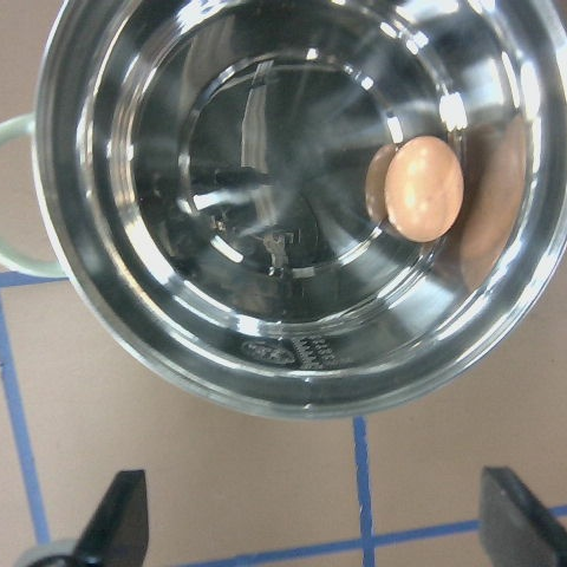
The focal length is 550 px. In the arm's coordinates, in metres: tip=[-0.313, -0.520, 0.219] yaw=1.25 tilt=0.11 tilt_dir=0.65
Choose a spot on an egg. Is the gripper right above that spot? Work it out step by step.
Egg: pixel (423, 177)
Where the gripper would land: (271, 362)
Error right in the picture ≈ 0.086 m
Error up in the picture ≈ 0.091 m
Picture right, in the arm's axes = (cos(yaw), sin(yaw)) = (cos(1.25), sin(1.25)) = (0.315, 0.949)
Picture up, in the arm's axes = (-sin(yaw), cos(yaw)) = (-0.949, 0.315)
Move = error right · picture right + error up · picture up = 0.086 · (0.315, 0.949) + 0.091 · (-0.949, 0.315) = (-0.059, 0.110) m
New position = tip + move = (-0.313, -0.520) + (-0.059, 0.110) = (-0.372, -0.410) m
Distance to move = √((-0.059)² + 0.110²) = 0.125 m
Lined up (within 0.02 m)? 0.125 ≥ 0.02, so no
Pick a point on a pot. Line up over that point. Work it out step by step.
Pot: pixel (208, 132)
Where the gripper would land: (271, 362)
Error right in the picture ≈ -0.028 m
Error up in the picture ≈ 0.118 m
Picture right, in the arm's axes = (cos(yaw), sin(yaw)) = (cos(1.25), sin(1.25)) = (0.315, 0.949)
Picture up, in the arm's axes = (-sin(yaw), cos(yaw)) = (-0.949, 0.315)
Move = error right · picture right + error up · picture up = -0.028 · (0.315, 0.949) + 0.118 · (-0.949, 0.315) = (-0.121, 0.011) m
New position = tip + move = (-0.313, -0.520) + (-0.121, 0.011) = (-0.434, -0.509) m
Distance to move = √((-0.121)² + 0.011²) = 0.121 m
Lined up already (within 0.02 m)? 0.121 ≥ 0.02, so no
